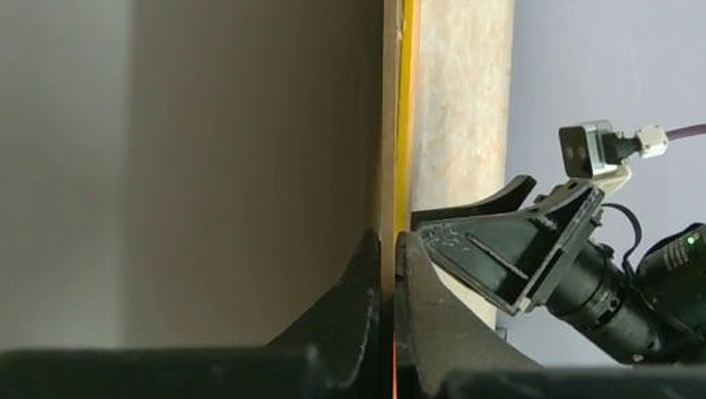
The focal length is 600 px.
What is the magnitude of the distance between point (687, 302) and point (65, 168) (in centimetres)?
37.4

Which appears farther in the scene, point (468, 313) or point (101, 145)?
point (101, 145)

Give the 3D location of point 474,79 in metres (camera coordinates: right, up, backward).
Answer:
(0.131, 0.130, -0.631)

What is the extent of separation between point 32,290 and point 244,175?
10.4 cm

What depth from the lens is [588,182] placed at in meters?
0.376

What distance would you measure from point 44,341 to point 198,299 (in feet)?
0.225

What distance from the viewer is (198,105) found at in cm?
24.0

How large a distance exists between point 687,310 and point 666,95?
48.6cm

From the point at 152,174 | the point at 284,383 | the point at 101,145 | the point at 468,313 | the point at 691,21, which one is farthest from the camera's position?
the point at 691,21

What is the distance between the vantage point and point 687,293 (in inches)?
15.00

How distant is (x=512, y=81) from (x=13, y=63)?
774mm

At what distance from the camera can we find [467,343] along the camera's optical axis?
8.0cm

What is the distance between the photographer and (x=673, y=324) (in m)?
0.394

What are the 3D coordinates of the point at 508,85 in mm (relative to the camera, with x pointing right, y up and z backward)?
(214, 156, -797)

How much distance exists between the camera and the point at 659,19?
2.515 ft

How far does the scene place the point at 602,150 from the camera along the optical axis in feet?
1.364

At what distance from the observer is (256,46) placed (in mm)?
269

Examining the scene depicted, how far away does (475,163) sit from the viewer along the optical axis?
25.96 inches

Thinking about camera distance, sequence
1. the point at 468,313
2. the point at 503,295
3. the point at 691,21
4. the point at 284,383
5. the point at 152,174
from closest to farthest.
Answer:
the point at 284,383 < the point at 468,313 < the point at 152,174 < the point at 503,295 < the point at 691,21

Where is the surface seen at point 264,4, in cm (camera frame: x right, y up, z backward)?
(-4.0, 9.0, -27.2)

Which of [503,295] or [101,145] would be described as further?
[503,295]

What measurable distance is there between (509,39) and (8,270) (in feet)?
2.328

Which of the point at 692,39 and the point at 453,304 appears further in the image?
the point at 692,39
